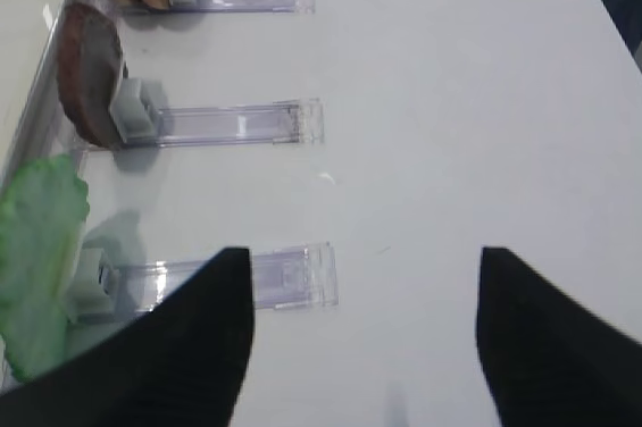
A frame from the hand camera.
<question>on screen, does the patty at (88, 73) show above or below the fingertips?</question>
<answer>In the camera image, the patty at (88, 73) is above the fingertips.</answer>
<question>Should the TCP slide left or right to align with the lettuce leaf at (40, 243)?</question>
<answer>Confirmed: left.</answer>
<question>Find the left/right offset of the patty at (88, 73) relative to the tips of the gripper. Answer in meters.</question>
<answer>Maybe 0.162 meters to the left.</answer>
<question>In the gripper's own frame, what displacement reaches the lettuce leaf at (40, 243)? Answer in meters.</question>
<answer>Move 0.153 meters to the left, 0.062 meters down and 0.130 meters forward.</answer>
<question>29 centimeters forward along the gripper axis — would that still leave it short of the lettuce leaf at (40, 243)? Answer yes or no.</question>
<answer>no</answer>
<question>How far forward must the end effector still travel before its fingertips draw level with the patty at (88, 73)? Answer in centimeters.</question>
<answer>About 22.3 centimeters.</answer>
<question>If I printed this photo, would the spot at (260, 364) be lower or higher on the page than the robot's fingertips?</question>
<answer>In the photo, the spot at (260, 364) appears lower than the robot's fingertips.</answer>
